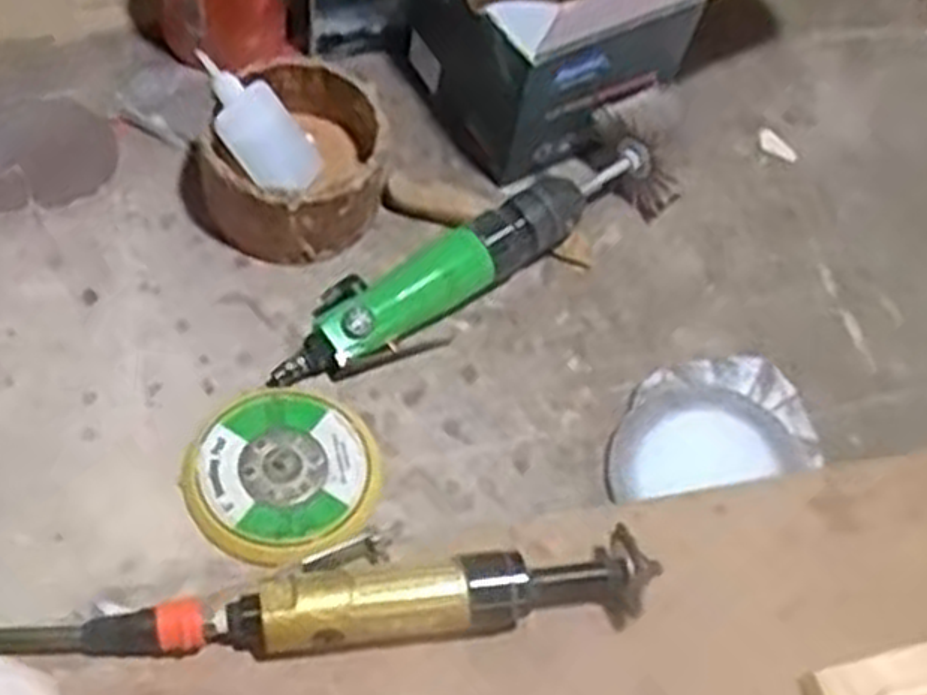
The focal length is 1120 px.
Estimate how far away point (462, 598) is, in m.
0.586
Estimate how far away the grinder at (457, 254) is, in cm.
70.9
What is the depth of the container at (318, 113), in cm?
73.7
